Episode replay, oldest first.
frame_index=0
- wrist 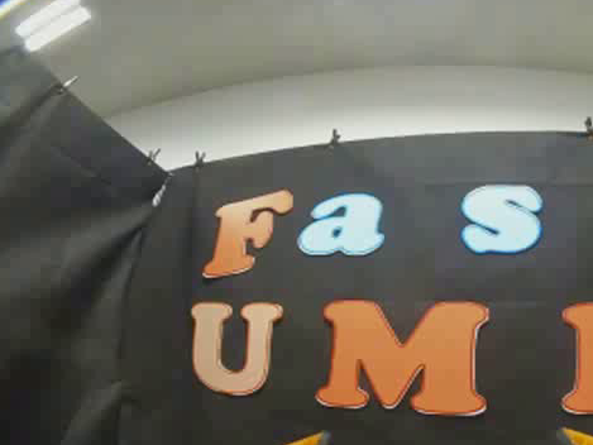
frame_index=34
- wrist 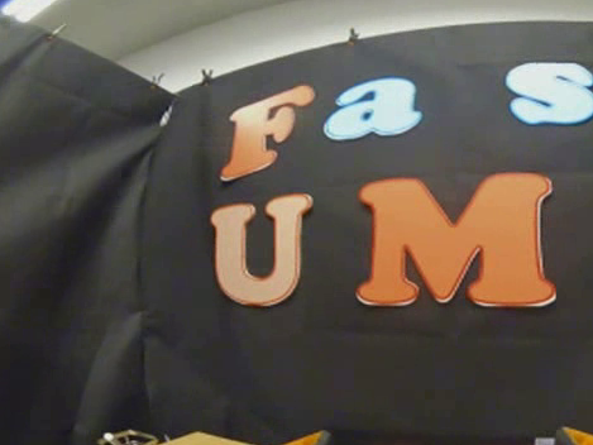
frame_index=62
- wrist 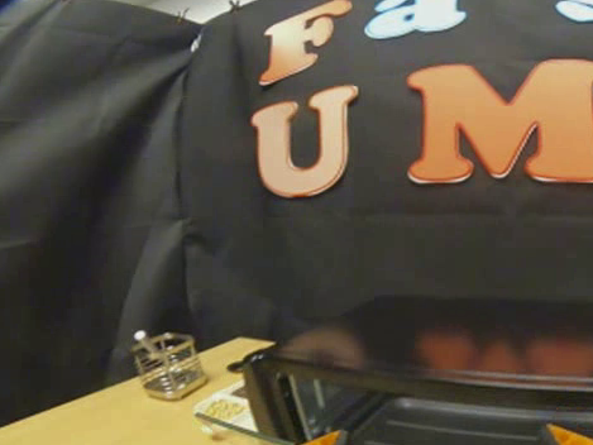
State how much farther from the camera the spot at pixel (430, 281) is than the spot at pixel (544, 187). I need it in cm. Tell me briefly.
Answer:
Just about 13.0 centimetres.
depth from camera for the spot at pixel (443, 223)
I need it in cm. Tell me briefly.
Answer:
64.7 centimetres.
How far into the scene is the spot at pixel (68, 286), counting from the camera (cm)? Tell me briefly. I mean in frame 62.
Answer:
The camera is 83.6 centimetres from the spot at pixel (68, 286).
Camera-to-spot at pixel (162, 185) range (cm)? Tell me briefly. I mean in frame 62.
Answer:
Somewhere near 100.3 centimetres.
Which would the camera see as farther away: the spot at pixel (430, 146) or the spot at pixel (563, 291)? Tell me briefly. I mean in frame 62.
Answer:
The spot at pixel (430, 146), I'd say.
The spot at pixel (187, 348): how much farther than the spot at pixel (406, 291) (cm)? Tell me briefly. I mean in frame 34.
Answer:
That's about 25.6 centimetres.
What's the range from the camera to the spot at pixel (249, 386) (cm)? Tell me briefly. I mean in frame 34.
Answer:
Depth: 80.8 centimetres.
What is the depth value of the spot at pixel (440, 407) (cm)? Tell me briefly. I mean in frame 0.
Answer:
Roughly 65.1 centimetres.
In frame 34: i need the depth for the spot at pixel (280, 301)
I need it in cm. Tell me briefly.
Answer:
Around 78.7 centimetres.
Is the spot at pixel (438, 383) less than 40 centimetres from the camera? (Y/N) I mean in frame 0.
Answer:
N
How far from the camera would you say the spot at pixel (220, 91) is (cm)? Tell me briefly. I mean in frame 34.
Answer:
Around 98.0 centimetres.
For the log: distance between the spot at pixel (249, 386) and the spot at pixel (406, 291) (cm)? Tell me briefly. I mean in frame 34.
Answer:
Around 37.6 centimetres, point to point.
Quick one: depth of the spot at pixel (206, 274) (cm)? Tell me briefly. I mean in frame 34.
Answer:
Looks like 90.1 centimetres.
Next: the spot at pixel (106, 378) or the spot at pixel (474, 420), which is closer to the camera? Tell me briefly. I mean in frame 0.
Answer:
The spot at pixel (474, 420) is closer.
